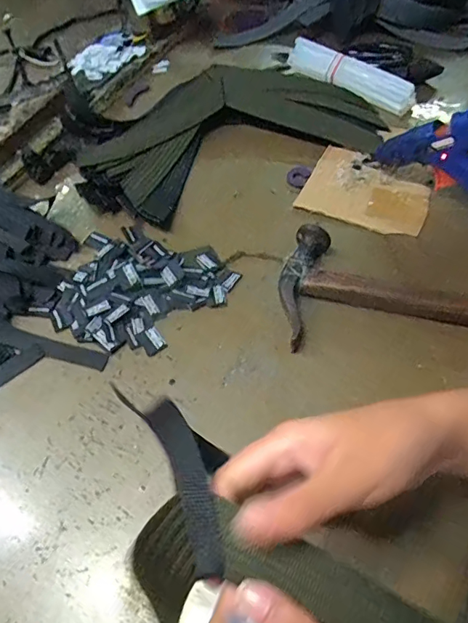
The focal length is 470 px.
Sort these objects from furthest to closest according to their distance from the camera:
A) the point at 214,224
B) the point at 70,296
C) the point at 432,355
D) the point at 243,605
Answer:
the point at 214,224
the point at 70,296
the point at 432,355
the point at 243,605

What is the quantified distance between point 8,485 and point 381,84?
58.7cm

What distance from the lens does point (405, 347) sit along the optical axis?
0.39m

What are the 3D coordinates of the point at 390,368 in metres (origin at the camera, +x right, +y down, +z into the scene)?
(0.126, 0.046, 0.381)

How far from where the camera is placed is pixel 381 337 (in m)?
0.40

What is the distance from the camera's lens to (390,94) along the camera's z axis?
0.58 m

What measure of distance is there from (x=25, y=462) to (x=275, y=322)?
0.742 feet

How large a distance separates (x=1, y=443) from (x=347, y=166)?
43.2 centimetres

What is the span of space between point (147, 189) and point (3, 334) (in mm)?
209

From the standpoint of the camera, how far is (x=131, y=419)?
0.37 meters

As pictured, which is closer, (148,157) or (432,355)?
(432,355)

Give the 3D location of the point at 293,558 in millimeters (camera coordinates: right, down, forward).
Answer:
(28, 114, 219)

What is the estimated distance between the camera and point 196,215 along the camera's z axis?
1.683 ft

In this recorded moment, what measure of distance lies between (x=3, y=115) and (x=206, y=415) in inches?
18.12

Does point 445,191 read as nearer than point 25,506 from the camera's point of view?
No

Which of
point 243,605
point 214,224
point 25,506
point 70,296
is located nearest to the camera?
point 243,605

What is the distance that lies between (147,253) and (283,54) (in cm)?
41.3

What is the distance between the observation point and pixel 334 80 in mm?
621

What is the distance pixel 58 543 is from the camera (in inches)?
12.60

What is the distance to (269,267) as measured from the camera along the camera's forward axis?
455mm

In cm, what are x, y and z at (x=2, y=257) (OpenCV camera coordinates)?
(-22.1, -5.2, 45.3)

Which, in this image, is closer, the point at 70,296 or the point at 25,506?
the point at 25,506

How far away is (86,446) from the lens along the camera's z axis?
36.1 cm
